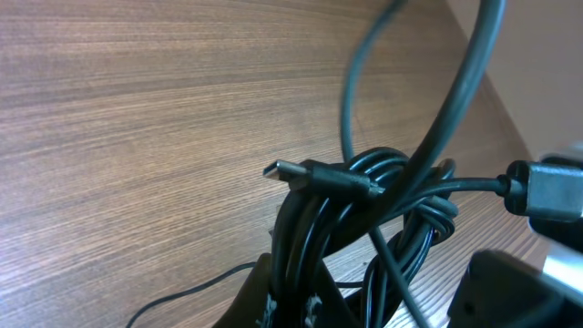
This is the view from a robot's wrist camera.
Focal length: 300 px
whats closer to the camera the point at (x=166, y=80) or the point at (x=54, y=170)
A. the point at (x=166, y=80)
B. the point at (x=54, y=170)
B. the point at (x=54, y=170)
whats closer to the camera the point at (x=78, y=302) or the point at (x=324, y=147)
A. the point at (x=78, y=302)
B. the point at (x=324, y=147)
A. the point at (x=78, y=302)
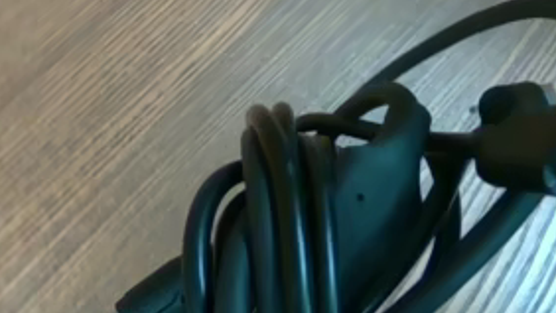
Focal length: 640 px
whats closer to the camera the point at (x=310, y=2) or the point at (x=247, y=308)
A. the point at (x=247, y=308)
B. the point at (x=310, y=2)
A. the point at (x=247, y=308)
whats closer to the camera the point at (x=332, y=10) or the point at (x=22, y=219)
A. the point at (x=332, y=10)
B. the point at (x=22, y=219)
B. the point at (x=22, y=219)
